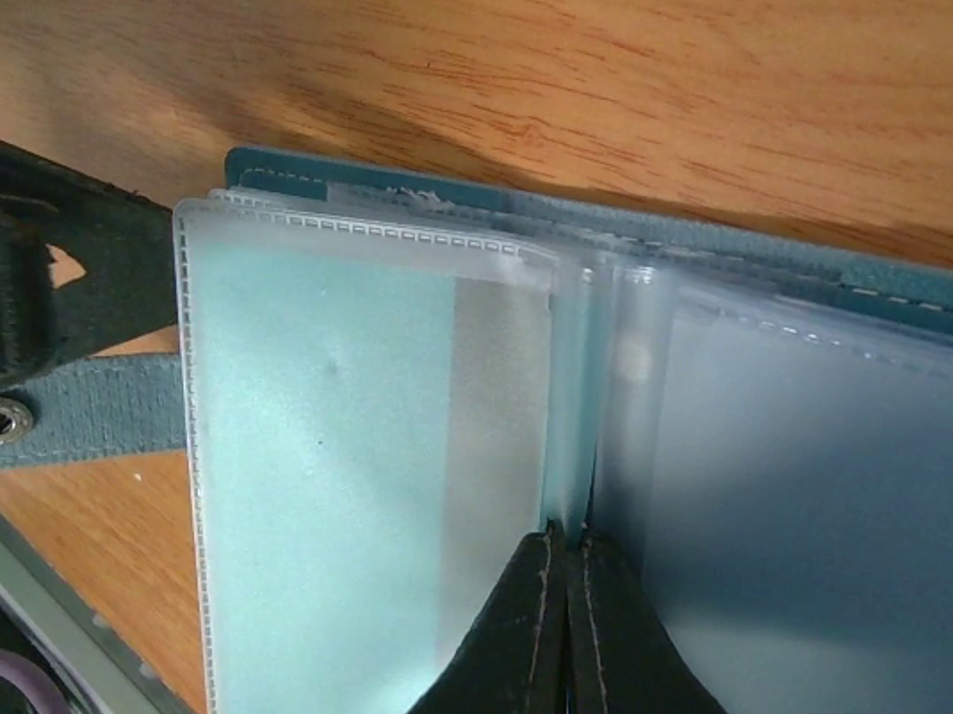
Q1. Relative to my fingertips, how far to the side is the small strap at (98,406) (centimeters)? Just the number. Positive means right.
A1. -8.4

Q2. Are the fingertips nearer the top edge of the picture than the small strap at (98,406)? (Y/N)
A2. N

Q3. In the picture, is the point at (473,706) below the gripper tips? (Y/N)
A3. Y

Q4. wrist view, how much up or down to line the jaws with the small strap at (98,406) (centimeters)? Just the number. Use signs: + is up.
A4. 0.4

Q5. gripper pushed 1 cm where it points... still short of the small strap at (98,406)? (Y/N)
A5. Y

